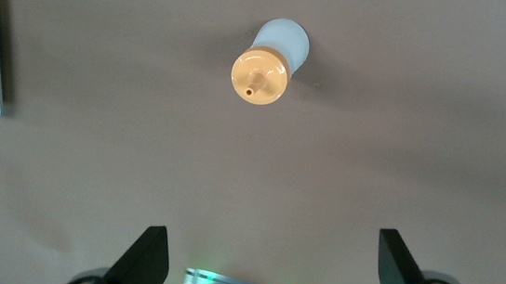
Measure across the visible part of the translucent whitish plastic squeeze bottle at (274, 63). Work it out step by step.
Real size ≈ 4.6 cm
Opposite edges: (249, 47), (291, 75)
Apparent size = sqrt((291 - 249)^2 + (75 - 47)^2) = 50 px
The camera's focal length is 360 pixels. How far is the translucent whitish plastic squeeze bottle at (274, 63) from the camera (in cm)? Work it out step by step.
Distance = focal length * real size / apparent size = 360 * 4.6 / 50 = 33.1 cm
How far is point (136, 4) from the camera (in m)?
0.48
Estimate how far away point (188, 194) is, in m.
0.58
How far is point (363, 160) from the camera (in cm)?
53.0
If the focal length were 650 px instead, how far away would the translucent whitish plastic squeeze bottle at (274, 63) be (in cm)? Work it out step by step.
Distance = focal length * real size / apparent size = 650 * 4.6 / 50 = 59.8 cm
